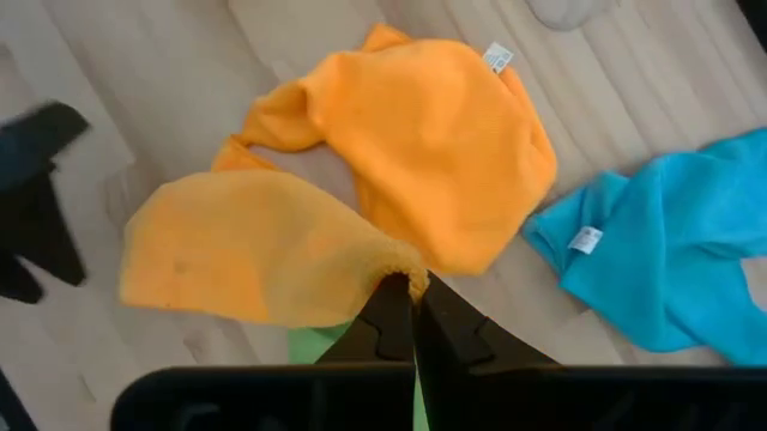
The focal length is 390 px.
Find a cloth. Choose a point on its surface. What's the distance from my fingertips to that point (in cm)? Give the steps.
Where the fingertips would meet: pixel (419, 283), depth: about 10.9 cm
Cloth: pixel (427, 121), depth: about 30.8 cm
Forward = object depth - fingertip depth = 30.8 - 10.9 = 19.9 cm
Right of the fingertips: about 2.6 cm
Down from the fingertips: about -9.5 cm
Straight-line distance = sqrt(forward^2 + right^2 + down^2) = sqrt(19.9^2 + 2.6^2 + (-9.5)^2) = 22.2 cm
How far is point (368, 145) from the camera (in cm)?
31.4
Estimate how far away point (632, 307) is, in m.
0.307
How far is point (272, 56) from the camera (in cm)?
34.3
